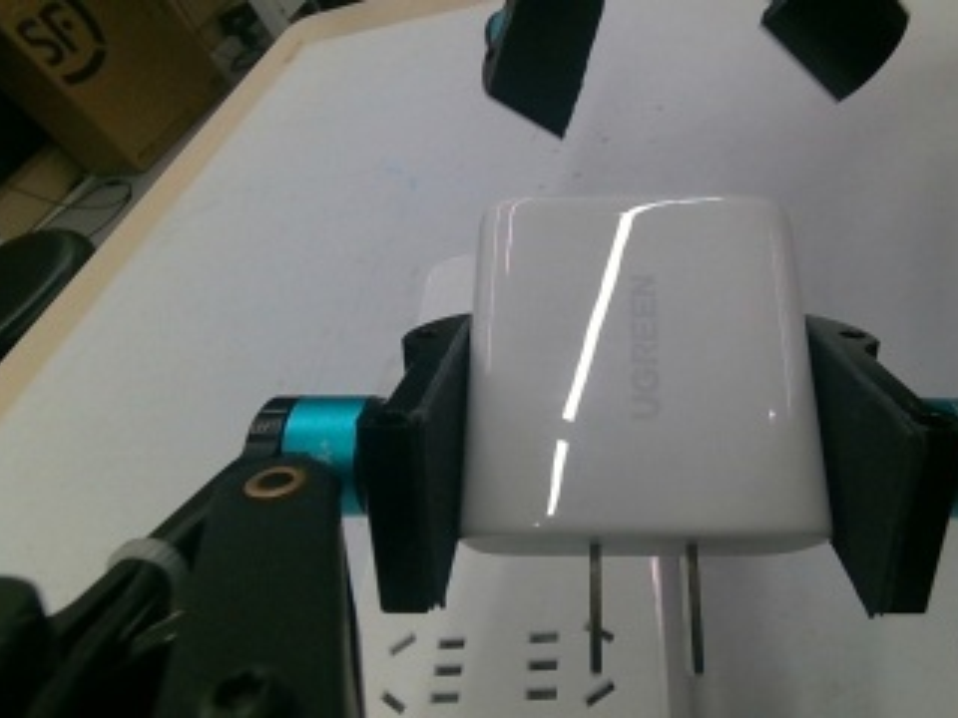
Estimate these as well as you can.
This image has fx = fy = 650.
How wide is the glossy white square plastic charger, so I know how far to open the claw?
4.8 cm

